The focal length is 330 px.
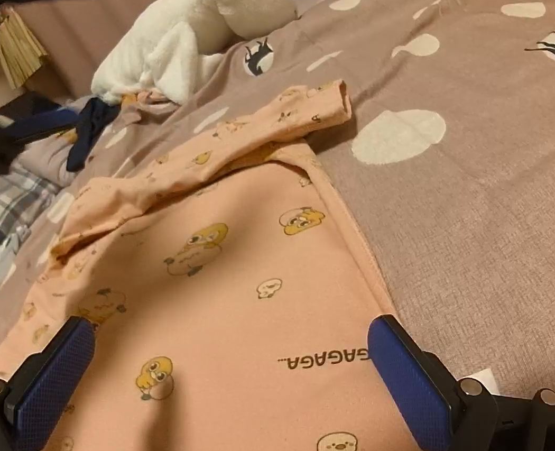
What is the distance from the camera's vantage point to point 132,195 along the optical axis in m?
0.282

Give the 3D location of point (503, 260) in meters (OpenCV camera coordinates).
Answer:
(0.083, 0.012, 0.098)

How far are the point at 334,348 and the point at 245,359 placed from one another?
36 millimetres

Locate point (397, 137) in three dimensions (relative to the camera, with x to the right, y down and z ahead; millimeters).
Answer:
(77, -54, 190)

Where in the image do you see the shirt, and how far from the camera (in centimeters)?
[235,259], 17.4 centimeters

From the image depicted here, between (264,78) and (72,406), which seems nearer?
(72,406)

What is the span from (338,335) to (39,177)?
3.544 feet

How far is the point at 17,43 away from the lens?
1035mm

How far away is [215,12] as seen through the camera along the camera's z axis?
0.538m

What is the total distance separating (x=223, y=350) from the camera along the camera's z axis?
0.127 meters

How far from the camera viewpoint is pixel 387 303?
111 millimetres

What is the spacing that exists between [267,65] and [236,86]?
0.071 metres

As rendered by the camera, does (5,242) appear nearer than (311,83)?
No

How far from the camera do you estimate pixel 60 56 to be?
1256 mm

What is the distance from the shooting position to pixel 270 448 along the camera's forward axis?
0.084 metres

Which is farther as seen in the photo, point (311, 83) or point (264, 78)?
point (264, 78)

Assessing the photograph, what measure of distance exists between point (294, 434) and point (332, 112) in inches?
7.55

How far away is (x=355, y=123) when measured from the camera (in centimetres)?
23.1
